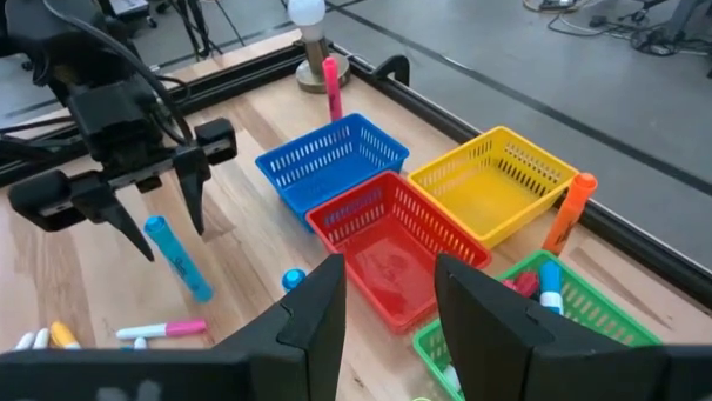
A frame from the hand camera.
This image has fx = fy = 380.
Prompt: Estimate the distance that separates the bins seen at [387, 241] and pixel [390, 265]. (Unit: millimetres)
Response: Approximately 31 mm

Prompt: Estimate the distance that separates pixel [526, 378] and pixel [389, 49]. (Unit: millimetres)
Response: Approximately 2778 mm

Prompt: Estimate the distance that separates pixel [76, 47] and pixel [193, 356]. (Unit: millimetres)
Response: Approximately 355 mm

